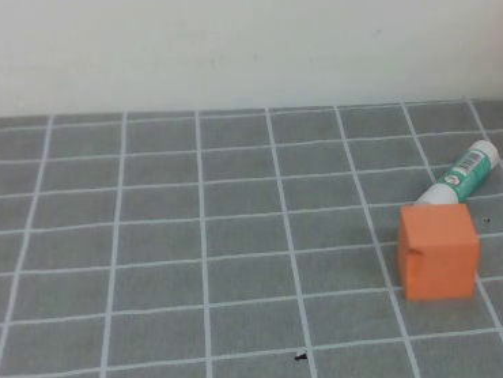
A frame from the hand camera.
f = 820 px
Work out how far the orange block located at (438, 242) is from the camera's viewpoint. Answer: 42.6 centimeters.
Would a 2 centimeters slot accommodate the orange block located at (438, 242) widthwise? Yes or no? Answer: No.
